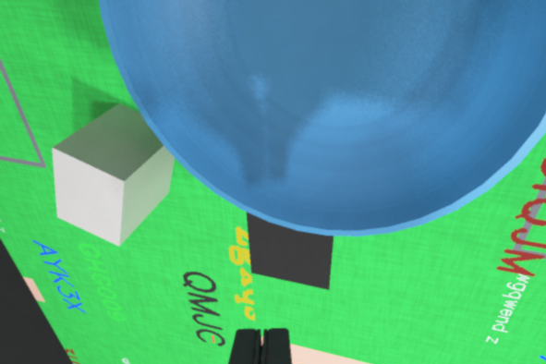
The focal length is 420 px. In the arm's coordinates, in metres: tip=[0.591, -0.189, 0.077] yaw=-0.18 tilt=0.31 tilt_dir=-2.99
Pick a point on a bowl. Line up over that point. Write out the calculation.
Bowl: at (348, 99)
Going straight down, the gripper lands at: (320, 208)
Gap right in the picture ≈ 0.005 m
Gap up in the picture ≈ 0.039 m
Picture right, in the arm's axes = (cos(yaw), sin(yaw)) = (cos(-0.18), sin(-0.18)) = (0.984, -0.179)
Picture up, in the arm's axes = (-sin(yaw), cos(yaw)) = (0.179, 0.984)
Move = gap right × picture right + gap up × picture up = 0.005 × (0.984, -0.179) + 0.039 × (0.179, 0.984) = (0.012, 0.037) m
New position = tip + move = (0.591, -0.189) + (0.012, 0.037) = (0.603, -0.152) m
Distance to move = √(0.012² + 0.037²) = 0.039 m
Lined up already (within 0.02 m)? 0.039 ≥ 0.02, so no
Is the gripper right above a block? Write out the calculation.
Block: at (111, 175)
Going straight down, the gripper lands at: (320, 208)
Gap right in the picture ≈ -0.083 m
Gap up in the picture ≈ 0.014 m
Picture right, in the arm's axes = (cos(yaw), sin(yaw)) = (cos(-0.18), sin(-0.18)) = (0.984, -0.179)
Picture up, in the arm's axes = (-sin(yaw), cos(yaw)) = (0.179, 0.984)
Move = gap right × picture right + gap up × picture up = -0.083 × (0.984, -0.179) + 0.014 × (0.179, 0.984) = (-0.079, 0.029) m
New position = tip + move = (0.591, -0.189) + (-0.079, 0.029) = (0.512, -0.160) m
Distance to move = √((-0.079)² + 0.029²) = 0.084 m
Lined up (within 0.02 m)? 0.084 ≥ 0.02, so no
